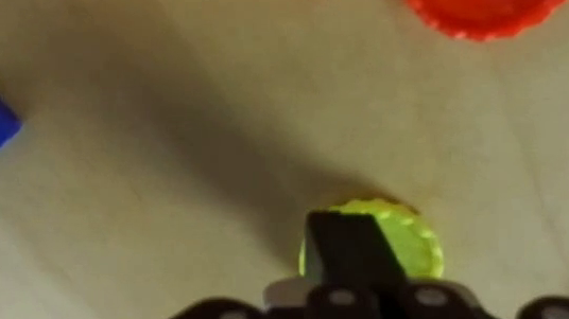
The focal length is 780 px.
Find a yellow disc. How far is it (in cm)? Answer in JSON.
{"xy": [416, 246], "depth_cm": 17.2}
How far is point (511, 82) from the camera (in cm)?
15.4
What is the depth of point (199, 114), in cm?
16.9
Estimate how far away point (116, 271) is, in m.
0.196
